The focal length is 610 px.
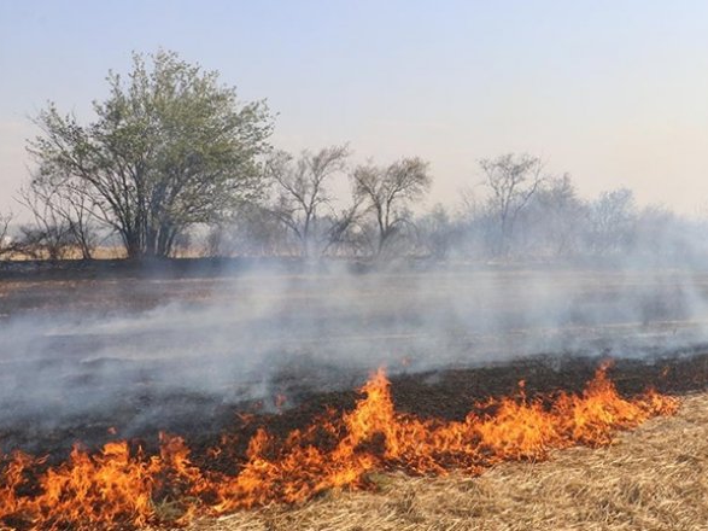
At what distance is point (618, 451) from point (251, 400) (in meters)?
4.73

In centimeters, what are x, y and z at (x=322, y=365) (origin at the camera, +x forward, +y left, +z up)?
(1043, 52, -170)

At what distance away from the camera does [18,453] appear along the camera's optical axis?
668 cm

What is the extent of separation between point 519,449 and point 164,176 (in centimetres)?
2024

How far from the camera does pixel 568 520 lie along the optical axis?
4.78 m

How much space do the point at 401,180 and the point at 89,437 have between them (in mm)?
33714

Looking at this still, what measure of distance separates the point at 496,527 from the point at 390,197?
35.0 meters

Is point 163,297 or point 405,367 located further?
point 163,297

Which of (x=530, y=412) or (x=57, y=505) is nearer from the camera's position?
(x=57, y=505)

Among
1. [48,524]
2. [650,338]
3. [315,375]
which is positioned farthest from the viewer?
[650,338]

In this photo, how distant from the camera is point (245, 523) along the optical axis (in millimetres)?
4946

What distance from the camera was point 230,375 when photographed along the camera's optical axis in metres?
9.66

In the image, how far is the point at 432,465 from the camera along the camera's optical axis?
6032 mm

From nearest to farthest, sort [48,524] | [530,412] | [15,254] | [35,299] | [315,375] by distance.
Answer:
[48,524]
[530,412]
[315,375]
[35,299]
[15,254]

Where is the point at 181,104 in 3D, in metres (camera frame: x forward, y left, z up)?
(23.61, 6.46, 6.09)

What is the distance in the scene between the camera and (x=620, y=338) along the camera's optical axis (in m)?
12.8

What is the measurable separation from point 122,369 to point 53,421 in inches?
91.1

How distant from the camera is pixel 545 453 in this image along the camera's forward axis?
628 cm

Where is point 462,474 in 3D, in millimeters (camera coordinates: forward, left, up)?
(5789, -1053, -2021)

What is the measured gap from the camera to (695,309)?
56.9 ft

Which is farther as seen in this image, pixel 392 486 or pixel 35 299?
pixel 35 299

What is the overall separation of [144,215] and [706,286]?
869 inches

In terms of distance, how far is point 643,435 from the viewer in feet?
22.3
